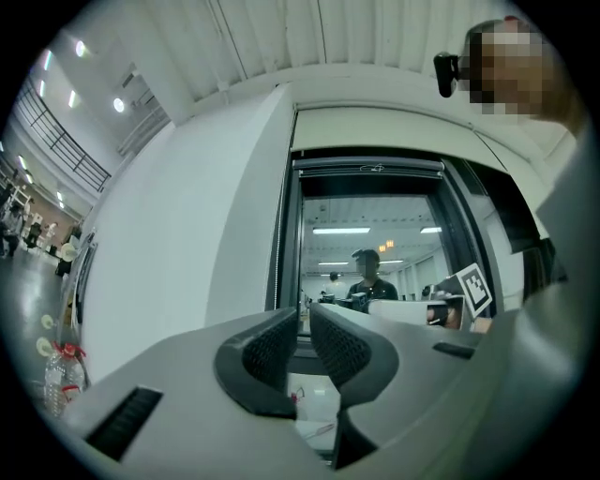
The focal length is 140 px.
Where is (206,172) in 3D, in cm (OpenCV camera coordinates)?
(-26.2, -18.7, 33.4)

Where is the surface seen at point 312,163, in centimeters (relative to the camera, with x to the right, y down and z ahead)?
(6.0, -35.1, 61.3)

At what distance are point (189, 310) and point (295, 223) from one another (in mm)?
419

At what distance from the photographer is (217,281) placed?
22.1 cm

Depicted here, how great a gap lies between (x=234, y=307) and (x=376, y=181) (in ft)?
2.431

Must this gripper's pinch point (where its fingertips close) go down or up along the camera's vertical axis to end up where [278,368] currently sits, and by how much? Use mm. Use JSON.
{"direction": "down", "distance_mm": 33}

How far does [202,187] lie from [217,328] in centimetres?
36.4

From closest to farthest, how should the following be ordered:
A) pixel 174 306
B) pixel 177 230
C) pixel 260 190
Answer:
pixel 174 306
pixel 177 230
pixel 260 190

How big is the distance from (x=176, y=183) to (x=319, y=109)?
3.417ft

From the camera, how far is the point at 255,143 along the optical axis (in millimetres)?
346

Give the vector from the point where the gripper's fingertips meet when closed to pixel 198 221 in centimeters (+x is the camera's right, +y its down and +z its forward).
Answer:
(-22.2, -8.9, 14.9)

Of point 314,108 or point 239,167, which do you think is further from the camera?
point 314,108

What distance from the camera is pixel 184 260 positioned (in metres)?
0.228

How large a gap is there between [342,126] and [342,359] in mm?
962

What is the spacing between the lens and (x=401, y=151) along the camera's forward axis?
554mm

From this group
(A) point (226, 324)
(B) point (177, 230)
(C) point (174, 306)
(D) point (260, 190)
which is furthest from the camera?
(D) point (260, 190)

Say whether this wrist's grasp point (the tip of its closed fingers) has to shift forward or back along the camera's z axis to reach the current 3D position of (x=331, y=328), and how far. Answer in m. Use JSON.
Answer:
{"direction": "back", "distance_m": 0.033}

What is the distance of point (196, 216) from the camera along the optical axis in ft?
0.879

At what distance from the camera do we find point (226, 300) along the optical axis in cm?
23.7

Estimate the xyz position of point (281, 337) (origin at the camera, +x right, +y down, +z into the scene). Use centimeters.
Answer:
(-1.2, 6.3, 7.9)

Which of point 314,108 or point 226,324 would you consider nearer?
point 226,324

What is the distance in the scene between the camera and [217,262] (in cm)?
22.5

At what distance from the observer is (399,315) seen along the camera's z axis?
0.136 m

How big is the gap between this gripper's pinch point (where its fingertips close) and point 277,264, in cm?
35.6

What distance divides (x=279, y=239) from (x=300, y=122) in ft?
2.599

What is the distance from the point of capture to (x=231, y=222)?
0.264 m

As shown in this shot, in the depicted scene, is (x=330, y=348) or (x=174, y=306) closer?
(x=330, y=348)
